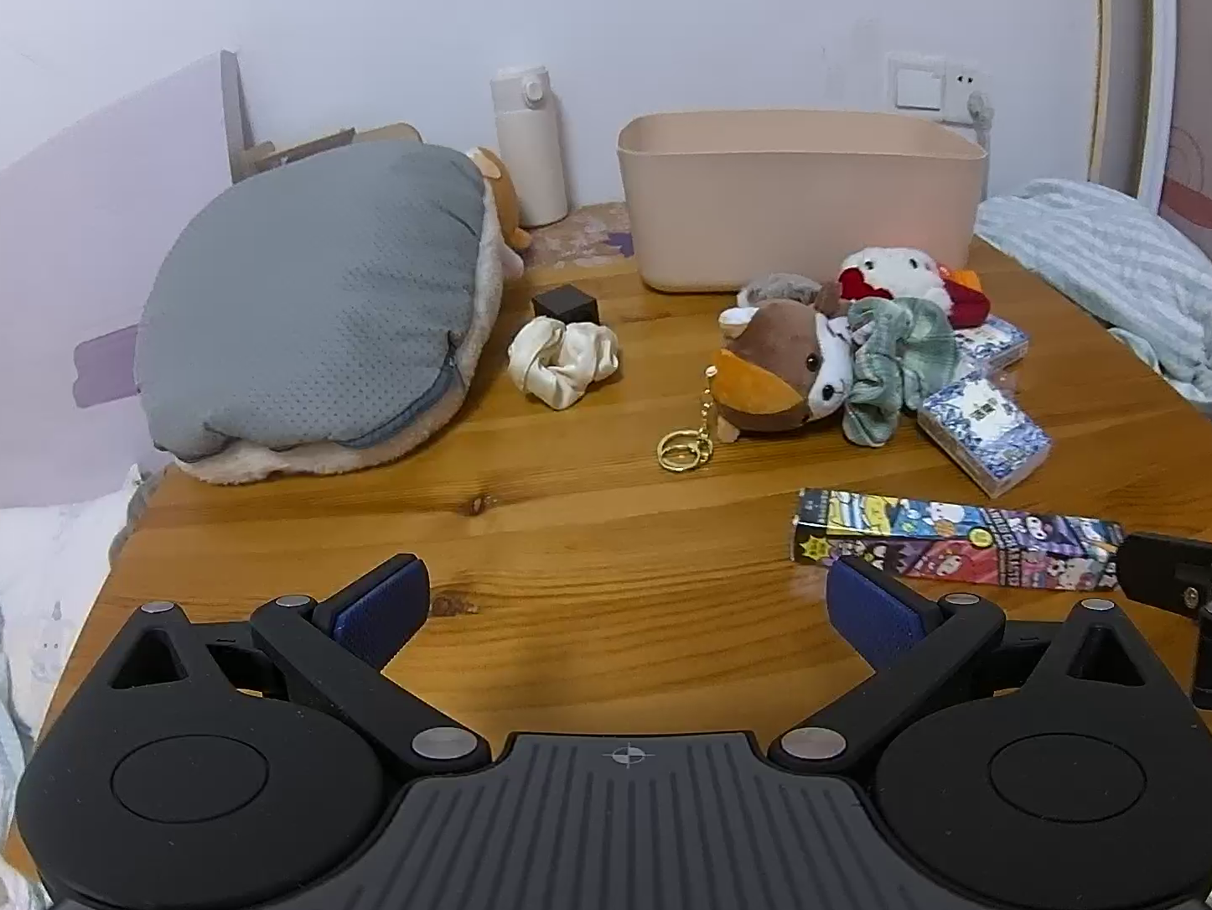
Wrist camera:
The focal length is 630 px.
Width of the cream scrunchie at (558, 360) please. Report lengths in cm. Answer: Roughly 6.6 cm
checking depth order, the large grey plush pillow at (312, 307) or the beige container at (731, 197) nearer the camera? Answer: The large grey plush pillow
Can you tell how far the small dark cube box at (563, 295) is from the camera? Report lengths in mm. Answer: Roughly 439 mm
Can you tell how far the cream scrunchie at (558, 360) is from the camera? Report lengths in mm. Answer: Roughly 383 mm
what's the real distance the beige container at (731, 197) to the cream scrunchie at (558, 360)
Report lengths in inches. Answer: Roughly 6.8 in
